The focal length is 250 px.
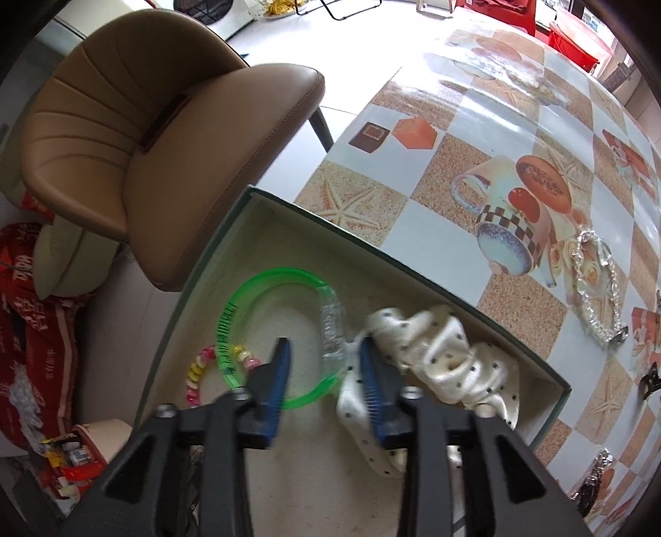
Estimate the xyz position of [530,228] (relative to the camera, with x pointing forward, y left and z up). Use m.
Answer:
(0.120, -0.132, 0.034)

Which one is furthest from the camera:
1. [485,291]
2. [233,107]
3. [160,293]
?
[160,293]

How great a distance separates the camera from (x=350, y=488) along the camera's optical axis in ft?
0.399

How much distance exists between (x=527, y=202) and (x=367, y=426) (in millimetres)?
164

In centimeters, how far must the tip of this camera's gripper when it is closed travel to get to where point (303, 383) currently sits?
2.6

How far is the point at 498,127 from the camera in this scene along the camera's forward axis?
130mm

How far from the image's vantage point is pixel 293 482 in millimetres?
130

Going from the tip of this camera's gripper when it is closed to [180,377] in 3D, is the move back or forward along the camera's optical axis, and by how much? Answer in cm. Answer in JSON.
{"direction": "forward", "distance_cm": 2.5}

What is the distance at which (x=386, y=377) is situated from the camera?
0.278ft

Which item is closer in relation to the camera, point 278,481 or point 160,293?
point 278,481

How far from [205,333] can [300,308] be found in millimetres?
68

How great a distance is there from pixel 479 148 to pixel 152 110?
72.2 centimetres

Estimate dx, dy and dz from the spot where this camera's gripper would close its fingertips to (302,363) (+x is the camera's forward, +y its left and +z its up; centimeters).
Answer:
(1.0, 1.3, -1.0)

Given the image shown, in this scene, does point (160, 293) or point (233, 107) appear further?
point (160, 293)

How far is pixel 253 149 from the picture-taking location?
0.339 metres

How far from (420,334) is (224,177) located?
13.97 inches

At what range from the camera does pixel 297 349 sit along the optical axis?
0.465ft

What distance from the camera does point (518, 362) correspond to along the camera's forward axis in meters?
0.094

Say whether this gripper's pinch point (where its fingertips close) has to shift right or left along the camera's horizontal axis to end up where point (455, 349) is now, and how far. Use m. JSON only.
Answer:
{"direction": "right", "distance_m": 0.054}

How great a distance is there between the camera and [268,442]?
0.217ft

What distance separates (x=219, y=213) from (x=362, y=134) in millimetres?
268

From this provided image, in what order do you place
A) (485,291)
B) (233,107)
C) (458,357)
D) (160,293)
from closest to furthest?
(458,357)
(485,291)
(233,107)
(160,293)

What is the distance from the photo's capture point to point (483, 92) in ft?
0.439

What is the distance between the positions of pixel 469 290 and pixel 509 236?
45mm

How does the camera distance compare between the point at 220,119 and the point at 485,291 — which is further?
the point at 220,119

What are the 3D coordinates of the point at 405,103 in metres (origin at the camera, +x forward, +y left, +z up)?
(0.150, -0.061, 0.135)

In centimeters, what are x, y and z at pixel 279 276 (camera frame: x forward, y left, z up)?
(14.0, 2.5, 0.4)
